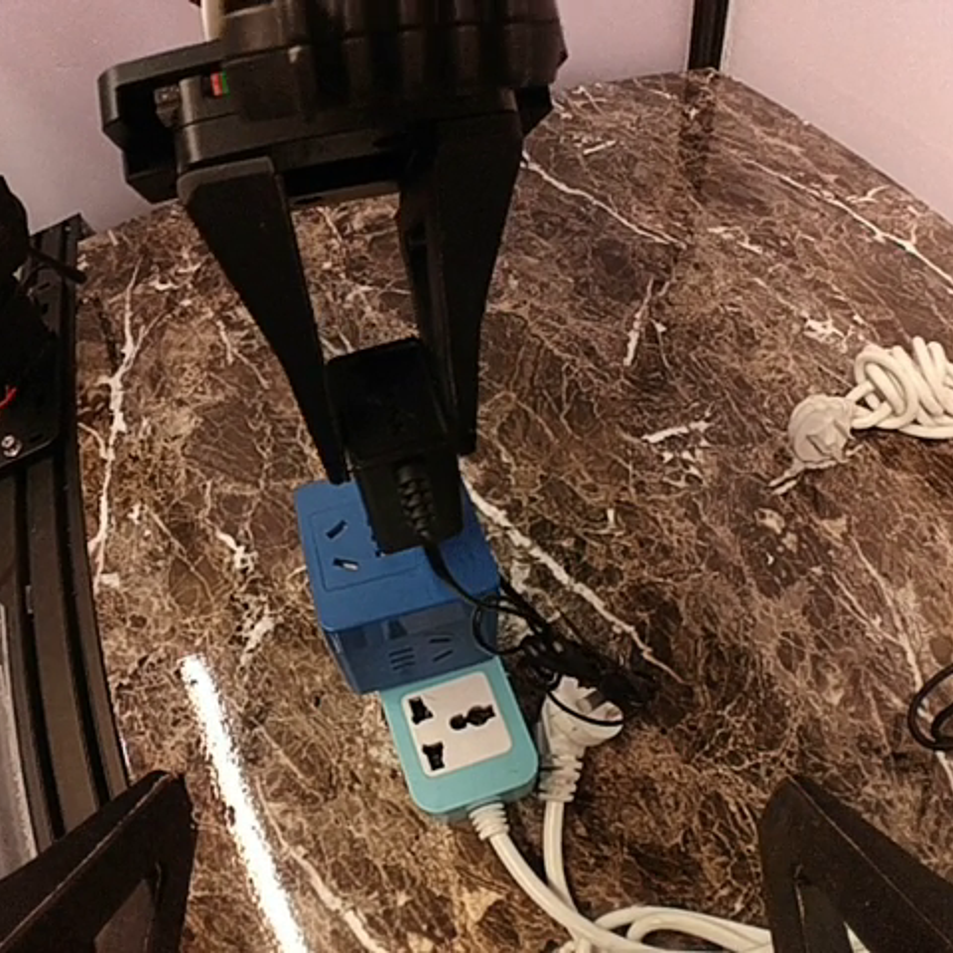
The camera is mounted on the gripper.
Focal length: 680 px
- the black plug located at (398, 467) from fingertips, gripper axes: left: 19 mm, up: 20 mm, forward: 84 mm
- required lateral move for the blue adapter located at (394, 594): left
- the blue adapter located at (394, 594) forward offset from the jaw tips along the gripper's axis: 109 mm
